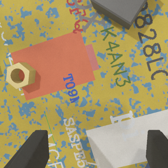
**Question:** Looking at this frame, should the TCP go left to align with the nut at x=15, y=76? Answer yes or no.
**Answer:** yes

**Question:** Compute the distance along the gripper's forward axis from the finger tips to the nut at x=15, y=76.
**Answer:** 44 millimetres in the pointing direction.

